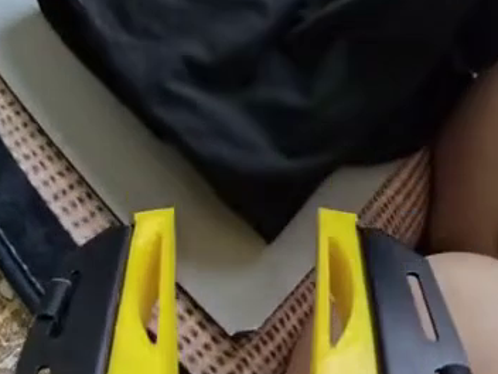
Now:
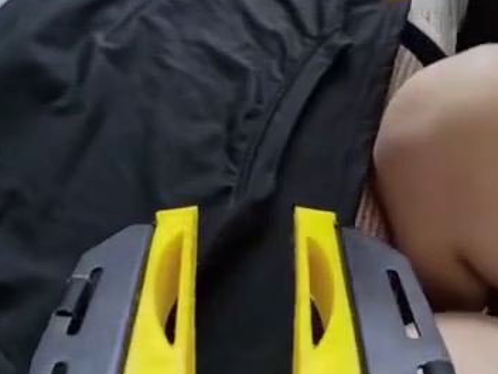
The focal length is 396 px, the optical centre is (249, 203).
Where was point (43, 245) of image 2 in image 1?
[99, 61]
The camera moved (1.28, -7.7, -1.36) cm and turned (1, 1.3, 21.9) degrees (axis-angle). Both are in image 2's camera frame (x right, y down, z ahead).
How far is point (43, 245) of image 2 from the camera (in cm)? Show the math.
Match in image 1: (99, 61)
Lens distortion: too large to triangulate
Depth by eye ≈ 26.3 cm
